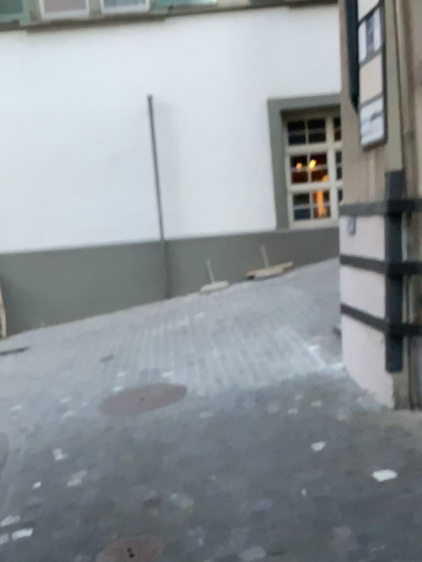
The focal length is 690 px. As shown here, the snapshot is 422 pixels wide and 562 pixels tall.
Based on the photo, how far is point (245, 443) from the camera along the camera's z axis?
150 inches

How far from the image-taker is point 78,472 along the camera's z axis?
3775mm

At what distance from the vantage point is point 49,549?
9.71 ft

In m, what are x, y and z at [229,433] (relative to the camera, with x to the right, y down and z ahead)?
(0.11, 0.90, 4.00)

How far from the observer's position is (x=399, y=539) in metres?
2.59

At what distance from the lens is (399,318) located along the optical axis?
13.8ft

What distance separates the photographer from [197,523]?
117 inches

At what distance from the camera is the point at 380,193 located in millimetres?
4183

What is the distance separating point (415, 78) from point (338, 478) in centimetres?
216

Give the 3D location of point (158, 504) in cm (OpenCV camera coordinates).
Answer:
(-25, 106, 323)

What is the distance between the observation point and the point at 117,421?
457cm

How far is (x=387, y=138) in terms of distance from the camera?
4.07m

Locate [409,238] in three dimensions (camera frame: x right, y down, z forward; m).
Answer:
(1.18, -0.25, 4.10)
